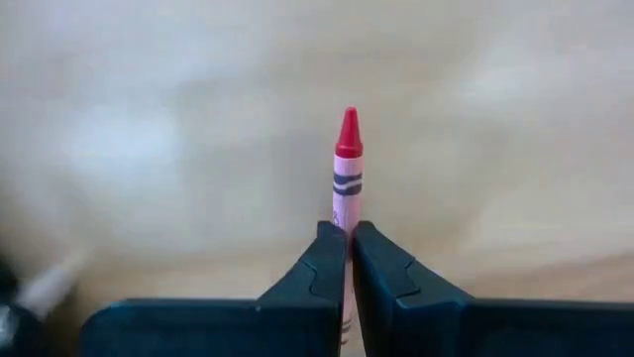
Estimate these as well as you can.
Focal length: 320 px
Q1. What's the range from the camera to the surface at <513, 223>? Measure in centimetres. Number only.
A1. 11.2

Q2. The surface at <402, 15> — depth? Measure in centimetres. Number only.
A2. 8.7

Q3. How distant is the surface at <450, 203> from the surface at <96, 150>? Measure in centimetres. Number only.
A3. 12.0

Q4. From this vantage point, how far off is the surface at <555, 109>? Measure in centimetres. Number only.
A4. 9.6

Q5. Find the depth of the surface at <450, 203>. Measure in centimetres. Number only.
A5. 10.9

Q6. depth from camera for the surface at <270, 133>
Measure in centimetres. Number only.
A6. 10.1

